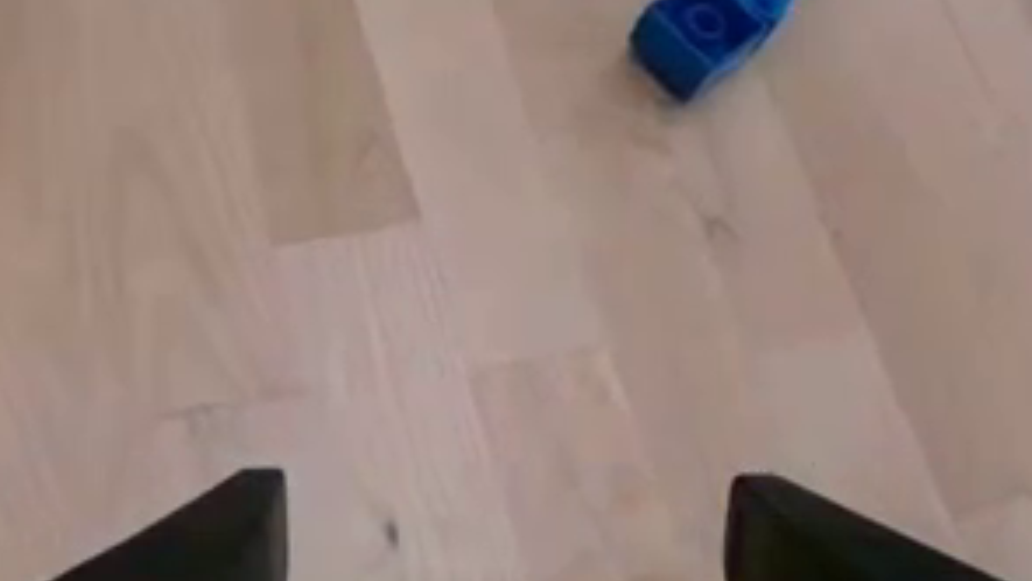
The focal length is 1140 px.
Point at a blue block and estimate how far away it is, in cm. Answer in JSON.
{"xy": [701, 33], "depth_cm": 38.2}
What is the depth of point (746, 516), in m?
0.10
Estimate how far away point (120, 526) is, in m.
0.30
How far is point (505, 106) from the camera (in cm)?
38.0
